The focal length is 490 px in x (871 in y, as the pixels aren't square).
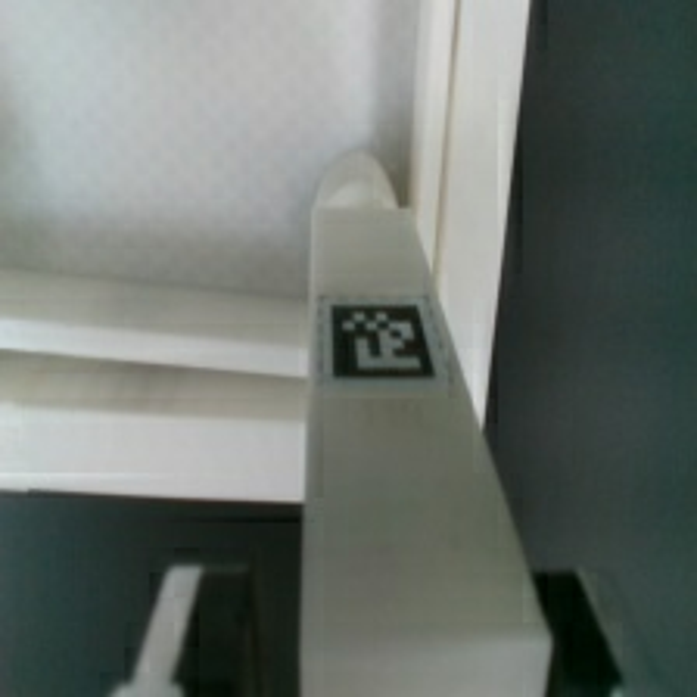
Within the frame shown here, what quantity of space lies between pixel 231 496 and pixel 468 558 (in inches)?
5.41

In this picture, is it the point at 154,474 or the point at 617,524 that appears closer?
the point at 154,474

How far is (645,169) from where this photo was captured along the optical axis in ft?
0.644

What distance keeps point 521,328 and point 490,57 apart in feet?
0.255

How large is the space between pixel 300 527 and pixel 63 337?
0.109m

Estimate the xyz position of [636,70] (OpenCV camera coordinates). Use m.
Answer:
(0.107, -0.058, 0.187)

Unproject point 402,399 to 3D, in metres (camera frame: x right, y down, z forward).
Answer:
(0.010, 0.006, 0.095)

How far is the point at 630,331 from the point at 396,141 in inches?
4.46

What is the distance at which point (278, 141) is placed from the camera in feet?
0.613

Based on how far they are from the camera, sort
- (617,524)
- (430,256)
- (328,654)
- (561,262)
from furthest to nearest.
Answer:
(617,524) > (561,262) > (430,256) > (328,654)

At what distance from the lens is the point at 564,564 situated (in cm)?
24.3

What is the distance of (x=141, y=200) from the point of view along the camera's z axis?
190mm

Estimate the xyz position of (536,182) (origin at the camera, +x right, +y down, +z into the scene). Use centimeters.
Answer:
(7.3, -3.6, 19.6)

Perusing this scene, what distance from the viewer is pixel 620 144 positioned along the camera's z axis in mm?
194

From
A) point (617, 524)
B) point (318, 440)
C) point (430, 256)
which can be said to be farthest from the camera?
point (617, 524)

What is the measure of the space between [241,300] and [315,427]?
4.55 inches

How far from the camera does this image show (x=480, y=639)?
0.212ft

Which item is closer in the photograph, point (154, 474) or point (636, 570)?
point (154, 474)

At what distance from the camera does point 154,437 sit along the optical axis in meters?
0.184

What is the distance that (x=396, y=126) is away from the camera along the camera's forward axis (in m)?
0.187

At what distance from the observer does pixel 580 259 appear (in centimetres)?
20.4
